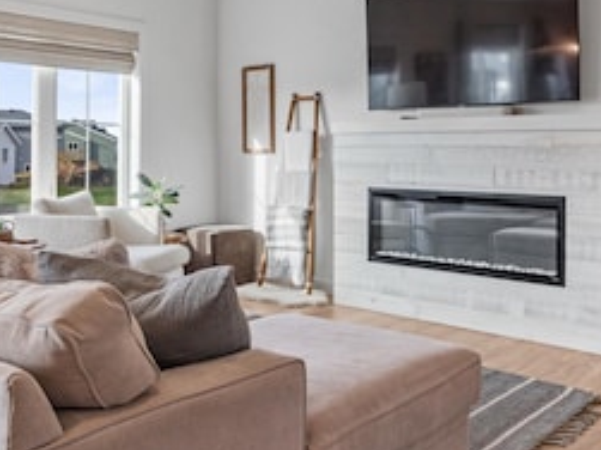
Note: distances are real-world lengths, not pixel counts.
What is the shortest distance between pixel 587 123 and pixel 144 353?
10.7 feet

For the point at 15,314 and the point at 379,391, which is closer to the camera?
the point at 15,314

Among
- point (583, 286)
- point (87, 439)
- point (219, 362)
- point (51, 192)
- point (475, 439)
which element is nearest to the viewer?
point (87, 439)

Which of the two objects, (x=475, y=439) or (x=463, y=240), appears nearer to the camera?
(x=475, y=439)

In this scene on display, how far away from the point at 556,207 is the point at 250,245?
2377mm

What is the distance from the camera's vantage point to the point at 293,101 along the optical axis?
551cm

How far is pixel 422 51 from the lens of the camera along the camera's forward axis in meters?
4.66

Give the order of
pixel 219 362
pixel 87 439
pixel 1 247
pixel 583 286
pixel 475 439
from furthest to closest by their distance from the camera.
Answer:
1. pixel 583 286
2. pixel 475 439
3. pixel 1 247
4. pixel 219 362
5. pixel 87 439

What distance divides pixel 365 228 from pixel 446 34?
4.70 ft

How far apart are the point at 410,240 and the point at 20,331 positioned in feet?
12.5

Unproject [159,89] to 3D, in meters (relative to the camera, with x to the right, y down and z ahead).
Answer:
(-1.13, -1.08, 5.58)

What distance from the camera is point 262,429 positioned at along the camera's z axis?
63.7 inches

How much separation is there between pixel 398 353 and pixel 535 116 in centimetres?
249

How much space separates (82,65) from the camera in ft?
16.4

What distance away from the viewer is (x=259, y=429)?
1610mm

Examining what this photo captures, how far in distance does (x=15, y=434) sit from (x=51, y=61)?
4.14 m

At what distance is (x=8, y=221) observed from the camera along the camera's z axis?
170 inches

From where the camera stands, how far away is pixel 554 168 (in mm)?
4193

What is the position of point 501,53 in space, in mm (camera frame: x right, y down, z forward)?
(1200, -1039, 4328)

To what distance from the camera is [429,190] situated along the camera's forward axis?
4.73 meters

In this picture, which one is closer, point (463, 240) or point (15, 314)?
point (15, 314)

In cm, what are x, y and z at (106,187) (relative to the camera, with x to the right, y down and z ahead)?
(-150, -29, 544)

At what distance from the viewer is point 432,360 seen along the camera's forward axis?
231 cm
